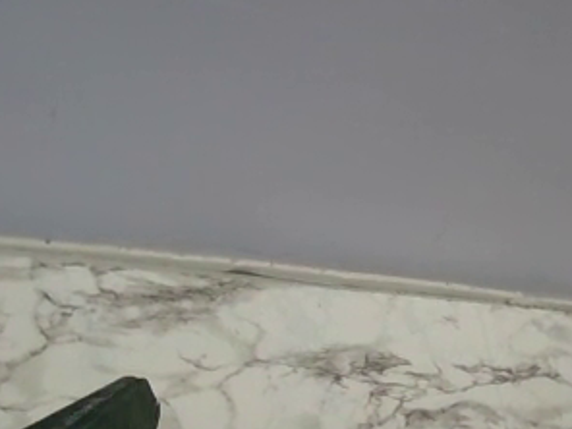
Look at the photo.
<question>Compute the depth of the spot at pixel [439, 91] in camera coordinates. Roughly is fine.</question>
<answer>Approximately 532 millimeters.</answer>
<question>Say the depth of the spot at pixel [213, 132]. Roughly is fine.</question>
<answer>Approximately 561 millimeters.</answer>
<question>What is the distance between the camera and the spot at pixel [190, 78]? Roughly is fine.</question>
<answer>Approximately 526 millimeters.</answer>
<question>Length of the straight line joining the spot at pixel [265, 344] and the spot at pixel [213, 132]? Roughly is fine.</question>
<answer>Approximately 169 millimeters.</answer>
<question>If you measured straight from the spot at pixel [190, 78] to the spot at pixel [366, 371] with a ruler, what would you get? Roughly is fine.</question>
<answer>Approximately 260 millimeters.</answer>
